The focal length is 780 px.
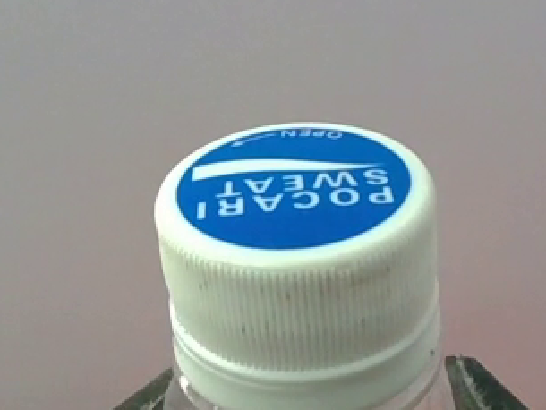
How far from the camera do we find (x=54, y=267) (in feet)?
1.698

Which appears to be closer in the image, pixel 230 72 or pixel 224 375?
pixel 224 375

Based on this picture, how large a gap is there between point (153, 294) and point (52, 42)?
168 mm

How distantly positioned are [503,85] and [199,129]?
19.9cm

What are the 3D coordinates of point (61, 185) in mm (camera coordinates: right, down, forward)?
(-129, -11, 504)

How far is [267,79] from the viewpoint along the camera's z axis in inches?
19.55

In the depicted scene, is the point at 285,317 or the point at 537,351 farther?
the point at 537,351

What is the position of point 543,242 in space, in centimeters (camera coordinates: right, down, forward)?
(19.4, 2.7, 53.8)

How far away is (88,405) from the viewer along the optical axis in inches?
21.34

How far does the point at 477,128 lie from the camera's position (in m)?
0.513

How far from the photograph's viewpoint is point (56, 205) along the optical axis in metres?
0.507

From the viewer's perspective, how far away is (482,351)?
55.9 centimetres

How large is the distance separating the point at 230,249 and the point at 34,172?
43.1 centimetres

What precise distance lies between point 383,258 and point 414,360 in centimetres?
1.9

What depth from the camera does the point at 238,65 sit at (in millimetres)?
492

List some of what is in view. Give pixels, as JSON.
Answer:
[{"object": "clear bottle", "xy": [298, 281]}]

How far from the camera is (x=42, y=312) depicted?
524mm

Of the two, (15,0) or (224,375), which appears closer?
(224,375)
